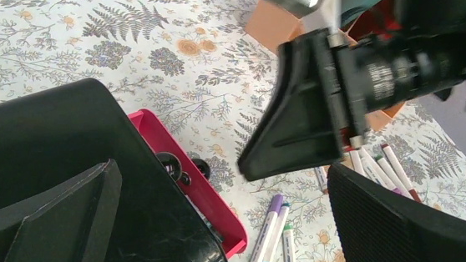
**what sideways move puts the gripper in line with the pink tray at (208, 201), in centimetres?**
Left by 1.5 centimetres.

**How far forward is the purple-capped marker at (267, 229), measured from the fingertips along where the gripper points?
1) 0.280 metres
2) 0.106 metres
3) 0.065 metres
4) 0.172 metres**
2)

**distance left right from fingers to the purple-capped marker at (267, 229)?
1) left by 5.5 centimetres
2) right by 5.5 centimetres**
2)

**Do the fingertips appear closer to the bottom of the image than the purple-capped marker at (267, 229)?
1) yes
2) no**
2)

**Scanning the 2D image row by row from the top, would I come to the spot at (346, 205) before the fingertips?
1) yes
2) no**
2)

